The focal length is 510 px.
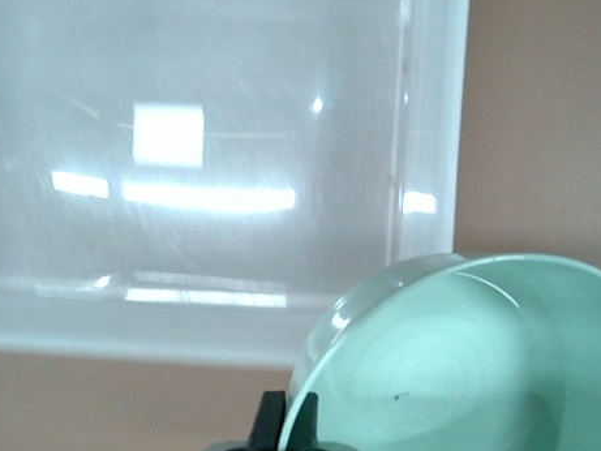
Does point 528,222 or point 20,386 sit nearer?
point 528,222

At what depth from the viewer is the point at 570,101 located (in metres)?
0.320

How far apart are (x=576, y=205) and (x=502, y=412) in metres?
0.189

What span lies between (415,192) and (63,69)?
9.49 inches

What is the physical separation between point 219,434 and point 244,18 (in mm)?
274

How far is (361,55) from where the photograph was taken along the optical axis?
0.327 m

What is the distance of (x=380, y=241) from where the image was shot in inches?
12.93

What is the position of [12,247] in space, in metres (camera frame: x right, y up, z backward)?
(-0.193, -0.015, -0.343)

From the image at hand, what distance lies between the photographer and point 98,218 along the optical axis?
33.9 cm

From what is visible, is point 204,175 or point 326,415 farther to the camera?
point 204,175

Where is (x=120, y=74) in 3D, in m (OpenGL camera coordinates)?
(-0.117, 0.097, -0.337)

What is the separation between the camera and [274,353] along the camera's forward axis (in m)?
0.250

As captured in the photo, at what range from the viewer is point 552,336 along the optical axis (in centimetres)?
17.4

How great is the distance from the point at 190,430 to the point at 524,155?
28.6 cm

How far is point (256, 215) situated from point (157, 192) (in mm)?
67

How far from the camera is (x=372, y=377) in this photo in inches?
7.24

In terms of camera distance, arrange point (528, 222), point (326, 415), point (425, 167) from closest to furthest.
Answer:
1. point (326, 415)
2. point (425, 167)
3. point (528, 222)

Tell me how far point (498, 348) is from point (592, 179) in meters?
0.194

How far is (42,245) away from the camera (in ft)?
1.122

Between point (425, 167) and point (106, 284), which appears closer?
point (425, 167)

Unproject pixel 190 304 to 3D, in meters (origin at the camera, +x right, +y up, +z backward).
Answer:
(-0.072, -0.053, -0.336)

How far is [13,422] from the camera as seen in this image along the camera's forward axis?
0.344 meters

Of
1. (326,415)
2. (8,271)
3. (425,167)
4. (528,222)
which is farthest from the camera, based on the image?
(8,271)
